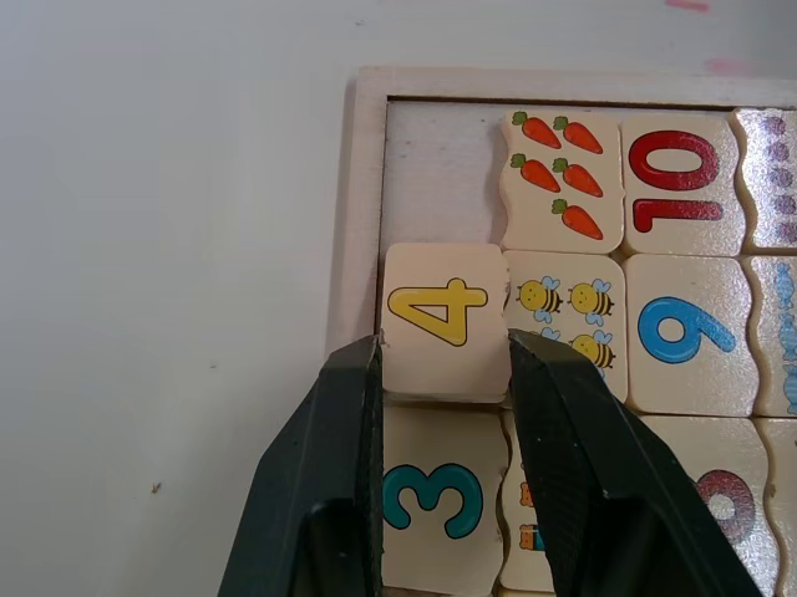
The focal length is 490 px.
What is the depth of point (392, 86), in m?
0.125
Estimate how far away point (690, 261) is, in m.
0.111
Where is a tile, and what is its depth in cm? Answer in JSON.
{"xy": [688, 304], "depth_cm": 10.9}
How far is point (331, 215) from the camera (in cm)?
11.8
